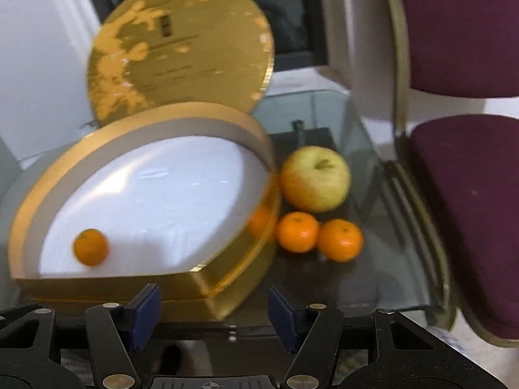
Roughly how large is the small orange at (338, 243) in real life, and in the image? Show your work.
Actual size: about 4.2 cm
Endpoints: (333, 260), (347, 220)
Size in pixels = sqrt((347 - 333)^2 + (260 - 220)^2) = 42 px
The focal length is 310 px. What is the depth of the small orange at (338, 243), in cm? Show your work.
Distance = focal length * actual size / size in pixels = 310 * 4.2 / 42 = 31.0 cm
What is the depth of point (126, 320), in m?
0.097
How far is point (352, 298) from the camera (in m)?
0.287
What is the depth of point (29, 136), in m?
0.681
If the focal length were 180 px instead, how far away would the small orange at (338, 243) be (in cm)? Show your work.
Distance = focal length * actual size / size in pixels = 180 * 4.2 / 42 = 18.0 cm
